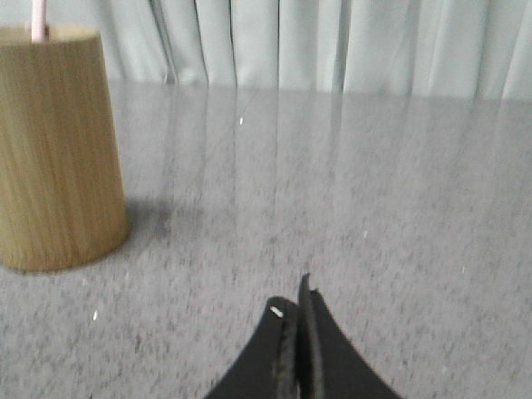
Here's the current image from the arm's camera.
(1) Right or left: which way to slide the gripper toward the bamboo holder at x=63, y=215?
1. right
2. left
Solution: 2.
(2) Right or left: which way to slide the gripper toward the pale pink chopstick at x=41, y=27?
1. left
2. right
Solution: 1.
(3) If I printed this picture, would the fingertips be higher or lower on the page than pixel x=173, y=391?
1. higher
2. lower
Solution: 1.
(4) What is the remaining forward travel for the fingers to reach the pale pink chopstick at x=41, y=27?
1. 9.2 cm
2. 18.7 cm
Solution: 2.
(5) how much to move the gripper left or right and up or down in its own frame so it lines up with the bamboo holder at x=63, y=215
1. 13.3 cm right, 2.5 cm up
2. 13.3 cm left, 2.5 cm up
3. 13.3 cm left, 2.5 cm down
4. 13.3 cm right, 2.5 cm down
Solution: 3.
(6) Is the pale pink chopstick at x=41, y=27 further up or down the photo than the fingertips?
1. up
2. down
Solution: 1.
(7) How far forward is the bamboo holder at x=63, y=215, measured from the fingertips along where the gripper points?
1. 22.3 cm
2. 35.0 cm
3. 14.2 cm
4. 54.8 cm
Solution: 3.
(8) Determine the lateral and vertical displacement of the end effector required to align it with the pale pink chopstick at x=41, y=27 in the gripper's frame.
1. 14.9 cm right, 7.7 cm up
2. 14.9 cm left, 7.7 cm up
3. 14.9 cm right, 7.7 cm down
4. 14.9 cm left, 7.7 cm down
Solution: 2.
